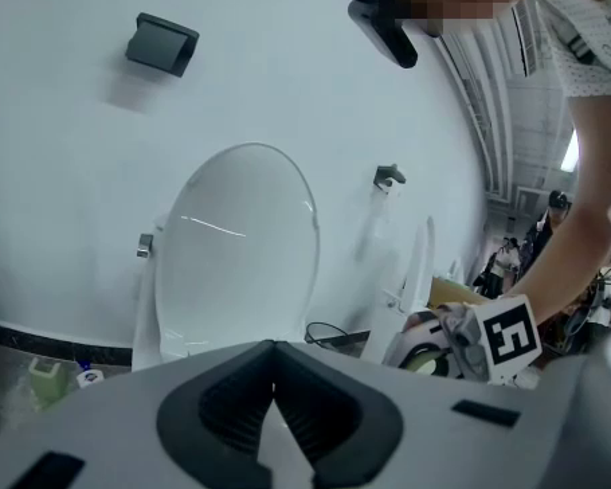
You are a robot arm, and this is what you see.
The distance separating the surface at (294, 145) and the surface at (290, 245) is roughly 44.1 cm.
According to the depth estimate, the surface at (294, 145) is 70.3 cm from the camera.
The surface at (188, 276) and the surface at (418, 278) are 105.3 cm apart.
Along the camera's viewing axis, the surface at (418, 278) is 100.3 cm out.
